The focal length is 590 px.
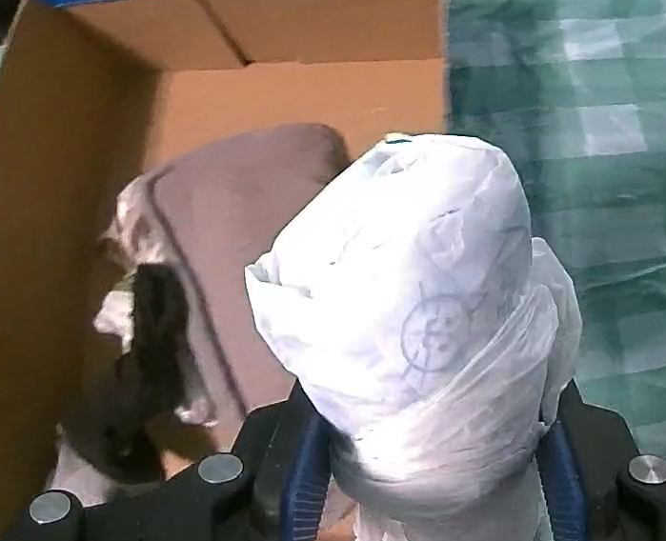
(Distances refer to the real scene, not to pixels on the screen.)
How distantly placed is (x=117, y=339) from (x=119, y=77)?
16.6cm

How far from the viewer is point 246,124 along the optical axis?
334 millimetres

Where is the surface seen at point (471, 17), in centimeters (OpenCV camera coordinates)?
(7.8, -14.8, 31.2)

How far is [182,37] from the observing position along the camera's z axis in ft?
1.015

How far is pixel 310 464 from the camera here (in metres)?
0.090

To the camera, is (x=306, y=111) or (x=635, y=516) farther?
(x=306, y=111)

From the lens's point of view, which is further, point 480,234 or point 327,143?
point 327,143

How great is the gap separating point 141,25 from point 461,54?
0.185 m

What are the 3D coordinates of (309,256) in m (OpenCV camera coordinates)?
(-0.003, -0.002, 0.084)

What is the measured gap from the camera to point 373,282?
0.251 ft

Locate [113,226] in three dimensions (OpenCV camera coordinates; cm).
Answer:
(-12.9, -2.3, 32.4)

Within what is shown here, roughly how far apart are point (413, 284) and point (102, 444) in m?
0.236

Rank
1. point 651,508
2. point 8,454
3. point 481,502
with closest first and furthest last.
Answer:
point 651,508 < point 481,502 < point 8,454

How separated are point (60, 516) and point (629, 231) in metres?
0.288

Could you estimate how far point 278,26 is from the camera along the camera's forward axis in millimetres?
291

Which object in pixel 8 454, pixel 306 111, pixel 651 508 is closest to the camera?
pixel 651 508

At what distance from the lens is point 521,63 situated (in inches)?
11.92

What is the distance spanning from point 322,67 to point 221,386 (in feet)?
0.619

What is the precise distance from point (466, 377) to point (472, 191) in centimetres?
2.7

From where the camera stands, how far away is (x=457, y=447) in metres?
0.084

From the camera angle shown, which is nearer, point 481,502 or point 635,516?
point 635,516

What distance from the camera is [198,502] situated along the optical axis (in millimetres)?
77

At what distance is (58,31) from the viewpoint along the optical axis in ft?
0.947
